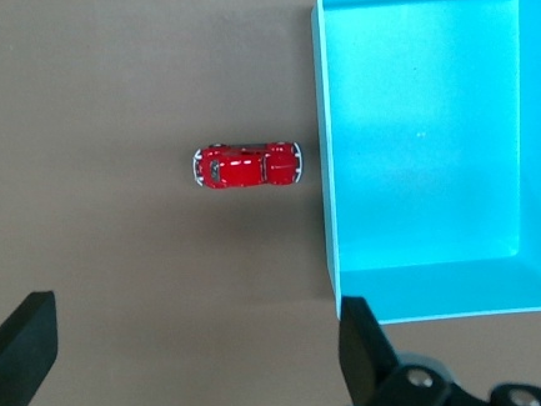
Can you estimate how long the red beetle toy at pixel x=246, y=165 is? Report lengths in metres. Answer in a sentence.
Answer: The maximum extent of the red beetle toy at pixel x=246, y=165 is roughly 0.110 metres.
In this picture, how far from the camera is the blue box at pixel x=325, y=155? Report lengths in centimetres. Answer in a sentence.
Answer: Along the camera's viewing axis, the blue box at pixel x=325, y=155 is 47.7 centimetres out.
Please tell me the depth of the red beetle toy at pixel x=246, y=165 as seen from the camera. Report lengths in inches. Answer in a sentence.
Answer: From the lens, the red beetle toy at pixel x=246, y=165 is about 19.1 inches away.
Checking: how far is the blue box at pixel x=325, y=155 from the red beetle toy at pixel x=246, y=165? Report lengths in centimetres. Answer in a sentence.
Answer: As the crow flies, the blue box at pixel x=325, y=155 to the red beetle toy at pixel x=246, y=165 is 7.8 centimetres.
